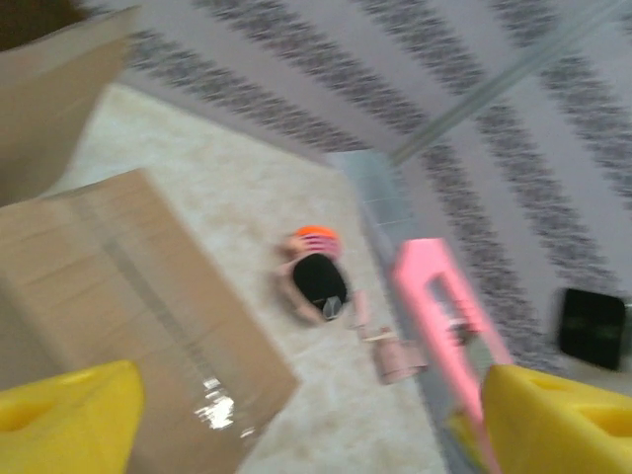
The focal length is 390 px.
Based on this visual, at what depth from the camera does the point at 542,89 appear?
0.733m

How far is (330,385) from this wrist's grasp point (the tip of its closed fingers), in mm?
539

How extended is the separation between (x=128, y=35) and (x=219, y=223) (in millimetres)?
312

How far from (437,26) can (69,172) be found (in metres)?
0.604

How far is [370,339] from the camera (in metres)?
0.705

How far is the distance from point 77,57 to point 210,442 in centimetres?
28.5

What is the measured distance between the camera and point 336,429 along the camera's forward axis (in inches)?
22.27

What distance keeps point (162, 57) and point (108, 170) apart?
7.67 inches

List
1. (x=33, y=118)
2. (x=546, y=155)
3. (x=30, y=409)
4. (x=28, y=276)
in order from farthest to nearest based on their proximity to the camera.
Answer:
(x=546, y=155) → (x=33, y=118) → (x=28, y=276) → (x=30, y=409)

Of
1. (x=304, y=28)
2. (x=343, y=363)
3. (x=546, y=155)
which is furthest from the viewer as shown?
(x=546, y=155)

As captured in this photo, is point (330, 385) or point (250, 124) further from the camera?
point (250, 124)

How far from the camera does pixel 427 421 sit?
0.728 metres

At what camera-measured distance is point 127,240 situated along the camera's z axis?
29.0 cm

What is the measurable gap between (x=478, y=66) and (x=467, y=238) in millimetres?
338

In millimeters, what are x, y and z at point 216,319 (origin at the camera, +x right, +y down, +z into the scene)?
(-75, 64, 313)

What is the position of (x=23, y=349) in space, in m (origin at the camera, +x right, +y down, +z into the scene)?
(-0.161, 0.061, 0.215)

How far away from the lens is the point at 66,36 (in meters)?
0.249

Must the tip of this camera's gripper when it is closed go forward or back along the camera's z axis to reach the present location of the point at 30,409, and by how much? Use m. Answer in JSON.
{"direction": "back", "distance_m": 0.022}

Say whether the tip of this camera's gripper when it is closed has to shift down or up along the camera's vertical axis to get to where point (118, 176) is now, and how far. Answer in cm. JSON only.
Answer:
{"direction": "up", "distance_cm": 8.6}

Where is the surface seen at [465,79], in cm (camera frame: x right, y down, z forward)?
(31.3, -32.3, 77.4)

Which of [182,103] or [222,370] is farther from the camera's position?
[182,103]

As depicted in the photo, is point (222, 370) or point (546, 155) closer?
point (222, 370)

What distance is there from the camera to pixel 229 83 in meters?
0.639

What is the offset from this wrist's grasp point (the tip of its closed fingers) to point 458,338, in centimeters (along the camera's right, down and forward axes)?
(6.0, 0.6, 6.4)

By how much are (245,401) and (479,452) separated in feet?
0.571

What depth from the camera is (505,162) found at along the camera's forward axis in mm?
765

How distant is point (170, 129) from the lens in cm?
61.4
